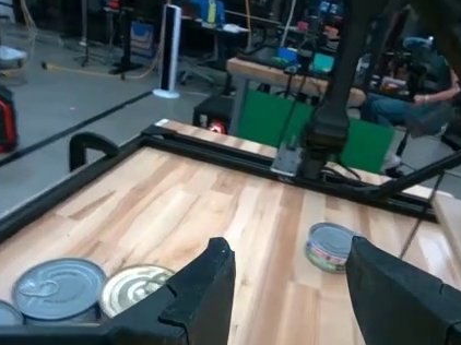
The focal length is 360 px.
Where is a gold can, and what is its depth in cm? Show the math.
Location: (138, 280)
Endpoints: (100, 303), (160, 267)
Apparent span = sqrt((160 - 100)^2 + (303 - 267)^2) = 70 px
Real span: about 7.4 cm
Distance = focal length * real span / apparent span = 360 * 7.4 / 70 = 38.1 cm
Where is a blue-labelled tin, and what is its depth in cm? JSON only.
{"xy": [58, 288], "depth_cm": 36.1}
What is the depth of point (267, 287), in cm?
46.8
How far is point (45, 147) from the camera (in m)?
2.410
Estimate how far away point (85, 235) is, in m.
0.485
